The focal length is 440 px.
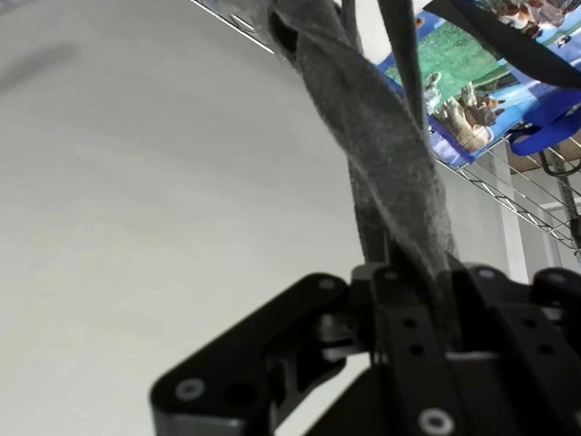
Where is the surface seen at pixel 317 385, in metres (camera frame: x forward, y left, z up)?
(0.117, -0.007, -0.044)

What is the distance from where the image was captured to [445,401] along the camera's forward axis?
0.072 metres

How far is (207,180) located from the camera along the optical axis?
798 millimetres

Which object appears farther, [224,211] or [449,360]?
[224,211]

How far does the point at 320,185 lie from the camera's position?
0.892 meters

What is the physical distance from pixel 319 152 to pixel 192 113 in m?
0.266

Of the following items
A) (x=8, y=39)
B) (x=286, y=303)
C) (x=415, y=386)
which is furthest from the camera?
(x=8, y=39)

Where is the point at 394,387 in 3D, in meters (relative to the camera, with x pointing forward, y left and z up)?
(0.077, -0.018, -0.030)

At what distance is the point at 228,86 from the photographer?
0.922m

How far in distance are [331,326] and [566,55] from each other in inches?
20.24

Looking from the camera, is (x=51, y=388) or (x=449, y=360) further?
(x=51, y=388)

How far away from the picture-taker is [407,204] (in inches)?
5.11

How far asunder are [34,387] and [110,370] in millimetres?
83

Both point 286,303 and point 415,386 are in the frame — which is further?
point 286,303

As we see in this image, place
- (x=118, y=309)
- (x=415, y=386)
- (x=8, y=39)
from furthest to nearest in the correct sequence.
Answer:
(x=8, y=39), (x=118, y=309), (x=415, y=386)

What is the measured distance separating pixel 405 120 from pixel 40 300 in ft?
2.018

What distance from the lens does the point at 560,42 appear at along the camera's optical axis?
1.525ft

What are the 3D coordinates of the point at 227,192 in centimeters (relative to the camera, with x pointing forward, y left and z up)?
(80.2, 11.0, 4.5)

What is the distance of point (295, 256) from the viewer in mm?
787

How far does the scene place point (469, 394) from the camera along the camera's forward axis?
0.084m

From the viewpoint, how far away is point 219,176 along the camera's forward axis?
2.662 ft

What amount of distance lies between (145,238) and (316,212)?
313 millimetres

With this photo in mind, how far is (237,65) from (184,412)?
0.953m
